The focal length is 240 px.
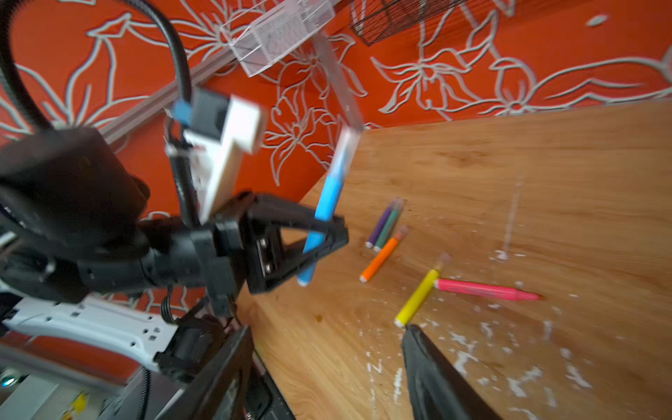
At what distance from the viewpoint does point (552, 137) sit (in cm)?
44.9

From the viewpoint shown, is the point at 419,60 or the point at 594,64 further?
the point at 419,60

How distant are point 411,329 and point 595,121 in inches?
23.32

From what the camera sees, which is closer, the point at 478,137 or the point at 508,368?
the point at 508,368

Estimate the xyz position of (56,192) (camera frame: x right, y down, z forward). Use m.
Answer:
(-0.163, -0.006, 0.141)

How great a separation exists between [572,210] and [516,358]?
225mm

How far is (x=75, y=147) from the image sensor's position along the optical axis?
145 millimetres

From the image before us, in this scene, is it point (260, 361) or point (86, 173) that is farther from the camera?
point (260, 361)

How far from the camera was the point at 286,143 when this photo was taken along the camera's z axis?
0.779m

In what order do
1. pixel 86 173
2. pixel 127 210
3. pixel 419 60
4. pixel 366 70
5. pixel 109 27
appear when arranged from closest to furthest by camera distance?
pixel 86 173
pixel 127 210
pixel 109 27
pixel 419 60
pixel 366 70

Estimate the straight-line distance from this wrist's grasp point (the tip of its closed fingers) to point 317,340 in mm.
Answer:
350

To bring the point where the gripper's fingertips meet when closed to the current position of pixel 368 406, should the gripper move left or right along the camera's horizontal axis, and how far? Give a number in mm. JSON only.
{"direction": "right", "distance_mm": 53}

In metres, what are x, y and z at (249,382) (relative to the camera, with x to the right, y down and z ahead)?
(-0.137, 0.295, 0.412)

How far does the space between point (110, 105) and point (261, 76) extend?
36.6 cm

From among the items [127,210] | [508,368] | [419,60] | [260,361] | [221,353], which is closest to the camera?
[221,353]

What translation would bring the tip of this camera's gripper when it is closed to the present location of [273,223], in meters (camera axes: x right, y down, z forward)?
(-0.040, -0.036, 0.082)

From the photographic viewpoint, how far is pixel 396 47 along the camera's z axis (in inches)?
25.96

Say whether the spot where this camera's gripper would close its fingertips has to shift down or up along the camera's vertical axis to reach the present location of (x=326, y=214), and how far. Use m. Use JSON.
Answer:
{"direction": "up", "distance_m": 0.042}

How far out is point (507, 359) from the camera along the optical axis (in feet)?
0.876

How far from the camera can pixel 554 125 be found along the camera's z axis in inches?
18.32

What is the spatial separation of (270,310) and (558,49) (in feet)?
2.489

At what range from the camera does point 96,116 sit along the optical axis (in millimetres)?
497

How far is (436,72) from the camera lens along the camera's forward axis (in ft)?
2.073

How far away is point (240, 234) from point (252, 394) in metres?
0.379

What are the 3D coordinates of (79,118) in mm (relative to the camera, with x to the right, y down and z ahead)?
(-511, -164, 482)

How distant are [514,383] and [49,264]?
17.31 inches

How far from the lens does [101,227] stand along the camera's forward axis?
0.161 meters
